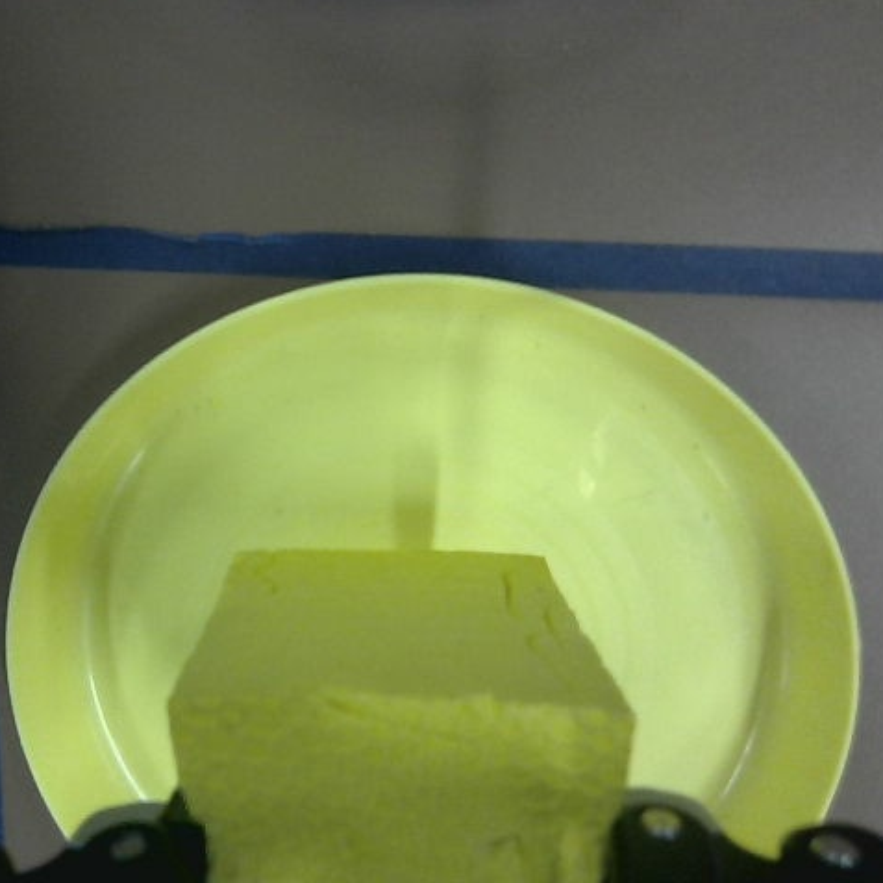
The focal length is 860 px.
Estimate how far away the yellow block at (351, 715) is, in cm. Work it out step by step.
Real size ≈ 6.3 cm
Edges: (169, 715), (632, 715)
Apparent size = 632 − 169 = 463 px
Distance = focal length × real size ÷ apparent size = 860 × 6.3 ÷ 463 = 11.7 cm
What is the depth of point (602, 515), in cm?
19.7
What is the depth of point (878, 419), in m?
0.193
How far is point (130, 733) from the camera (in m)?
0.219
